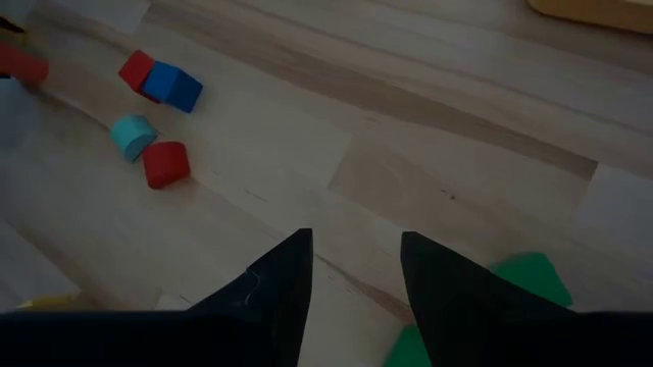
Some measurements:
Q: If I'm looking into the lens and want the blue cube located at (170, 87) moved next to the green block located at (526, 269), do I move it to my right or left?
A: Left.
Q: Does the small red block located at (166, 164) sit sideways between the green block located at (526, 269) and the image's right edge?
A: No.
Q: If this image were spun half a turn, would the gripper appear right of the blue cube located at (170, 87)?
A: No.
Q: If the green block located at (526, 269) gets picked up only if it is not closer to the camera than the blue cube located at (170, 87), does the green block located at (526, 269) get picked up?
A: No.
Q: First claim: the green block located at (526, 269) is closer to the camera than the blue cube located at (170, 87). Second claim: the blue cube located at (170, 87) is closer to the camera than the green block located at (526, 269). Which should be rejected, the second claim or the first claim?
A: The second claim.
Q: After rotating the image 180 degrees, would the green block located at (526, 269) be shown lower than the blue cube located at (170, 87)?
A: No.
